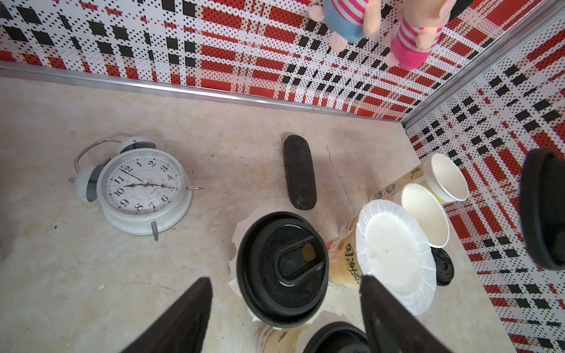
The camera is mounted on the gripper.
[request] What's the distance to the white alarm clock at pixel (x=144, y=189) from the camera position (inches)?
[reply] about 10.9 inches
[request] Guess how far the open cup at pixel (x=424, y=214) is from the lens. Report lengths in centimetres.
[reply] about 32.5 centimetres
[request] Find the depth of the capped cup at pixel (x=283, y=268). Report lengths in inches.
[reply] about 6.5 inches
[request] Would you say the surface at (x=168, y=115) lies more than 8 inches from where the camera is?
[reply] yes
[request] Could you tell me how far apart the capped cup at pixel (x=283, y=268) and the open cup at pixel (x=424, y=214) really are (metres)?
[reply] about 0.279 metres
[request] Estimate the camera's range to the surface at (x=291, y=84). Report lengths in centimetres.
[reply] about 53.9 centimetres
